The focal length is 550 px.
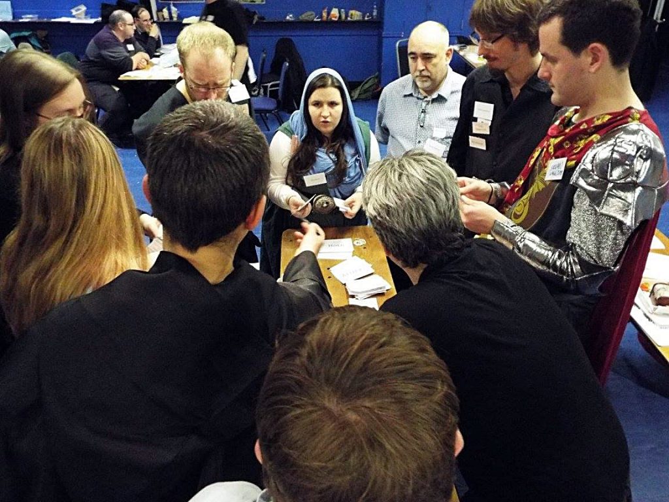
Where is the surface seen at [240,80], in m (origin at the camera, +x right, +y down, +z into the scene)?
(-0.98, -1.77, 5.74)

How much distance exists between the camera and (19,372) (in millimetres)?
1105

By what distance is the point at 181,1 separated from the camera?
8.31 metres

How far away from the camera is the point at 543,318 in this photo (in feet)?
4.60

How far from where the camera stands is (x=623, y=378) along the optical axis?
9.92 ft

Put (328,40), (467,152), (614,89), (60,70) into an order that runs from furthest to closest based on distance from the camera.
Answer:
1. (328,40)
2. (467,152)
3. (60,70)
4. (614,89)

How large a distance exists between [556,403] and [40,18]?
30.8 ft

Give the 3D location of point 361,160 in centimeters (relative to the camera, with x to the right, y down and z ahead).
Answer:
(14, -47, 290)

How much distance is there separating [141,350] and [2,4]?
30.5ft

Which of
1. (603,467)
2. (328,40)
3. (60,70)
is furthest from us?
(328,40)

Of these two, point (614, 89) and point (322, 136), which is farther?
point (322, 136)

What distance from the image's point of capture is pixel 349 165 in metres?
2.87

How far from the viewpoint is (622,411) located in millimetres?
2816

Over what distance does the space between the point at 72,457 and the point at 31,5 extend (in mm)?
9220

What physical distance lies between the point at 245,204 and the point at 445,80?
233 cm

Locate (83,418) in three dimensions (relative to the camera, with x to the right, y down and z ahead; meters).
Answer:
(-0.48, 0.32, 1.07)

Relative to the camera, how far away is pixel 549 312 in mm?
1427

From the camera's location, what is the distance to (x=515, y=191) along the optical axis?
2.15 meters

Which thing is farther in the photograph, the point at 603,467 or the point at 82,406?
the point at 603,467

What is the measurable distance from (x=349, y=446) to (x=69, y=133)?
47.1 inches

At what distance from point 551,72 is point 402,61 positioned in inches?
230

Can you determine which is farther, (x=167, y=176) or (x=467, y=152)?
(x=467, y=152)

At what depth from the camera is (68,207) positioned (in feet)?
4.66
